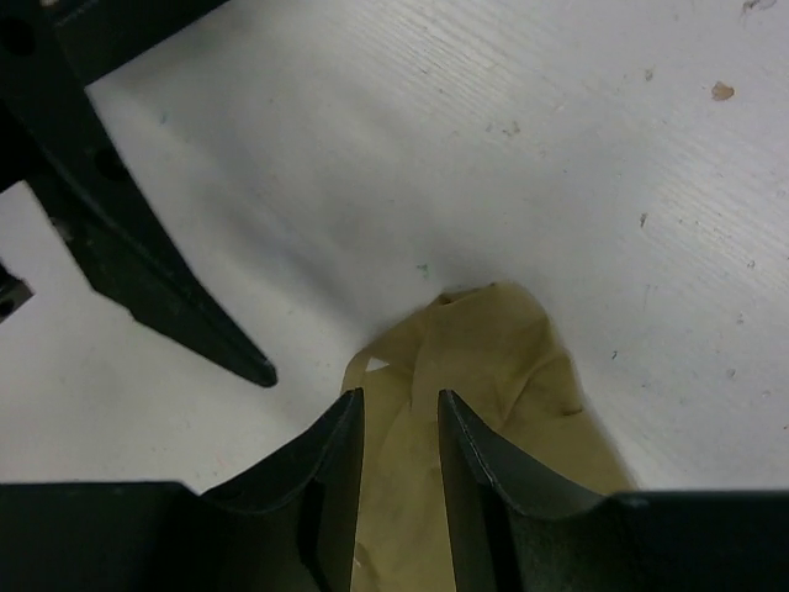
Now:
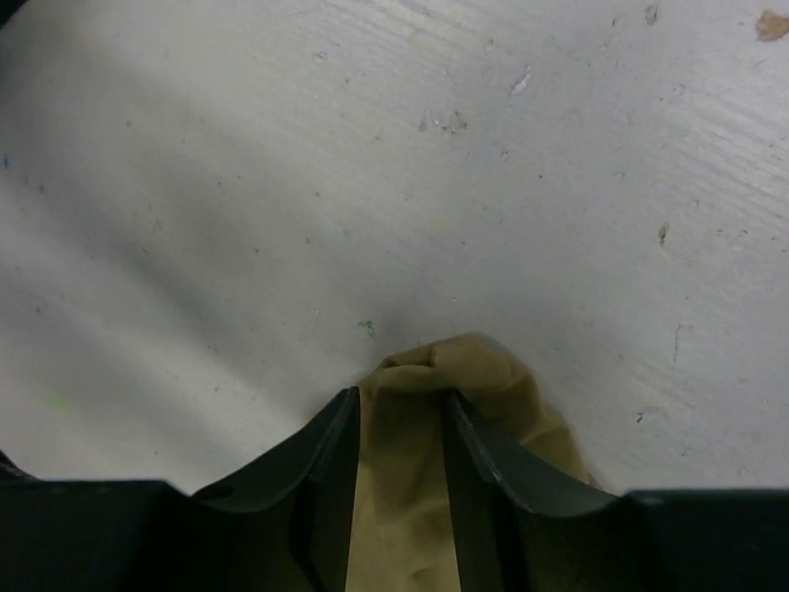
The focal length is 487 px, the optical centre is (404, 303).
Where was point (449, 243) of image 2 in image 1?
[495, 212]
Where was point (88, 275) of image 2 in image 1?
[207, 212]
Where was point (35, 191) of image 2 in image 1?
[181, 143]
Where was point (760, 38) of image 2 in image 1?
[713, 98]
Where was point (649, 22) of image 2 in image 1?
[647, 79]
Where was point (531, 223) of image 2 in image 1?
[555, 203]
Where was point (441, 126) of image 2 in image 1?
[502, 129]
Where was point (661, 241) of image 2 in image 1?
[641, 224]
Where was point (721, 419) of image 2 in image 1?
[672, 359]
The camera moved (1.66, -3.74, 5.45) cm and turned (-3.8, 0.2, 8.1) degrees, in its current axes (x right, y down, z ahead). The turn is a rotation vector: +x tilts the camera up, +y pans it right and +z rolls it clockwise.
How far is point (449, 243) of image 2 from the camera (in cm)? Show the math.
Match in image 1: (495, 212)
Lens distortion: small
Corrected for the turn = (495, 212) rotated by (3.8, -0.2, -8.1) degrees = (478, 166)
Shift in y = 166 − 243 = -77 px
Pixels from centre = 166 − 303 = -137 px
Depth = (focal length × move down − pixels from centre × move ahead) ÷ shift = (487 × (-3.74) − (-137) × 5.45) ÷ (-77) = (-1821.38 − (-746.65)) ÷ (-77) = -1074.73 ÷ (-77) = 14.0 cm
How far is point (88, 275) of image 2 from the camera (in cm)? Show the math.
Match in image 1: (207, 212)
Lens distortion: small
Corrected for the turn = (207, 212) rotated by (3.8, -0.2, -8.1) degrees = (189, 207)
Shift in x = 189 − 88 = 101 px
Pixels from centre = 189 − 404 = -215 px
Depth = (focal length × move right − pixels from centre × move ahead) ÷ shift = (487 × 1.66 − (-215) × 5.45) ÷ 101 = (808.42 − (-1171.75)) ÷ 101 = 1980.17 ÷ 101 = 19.6 cm
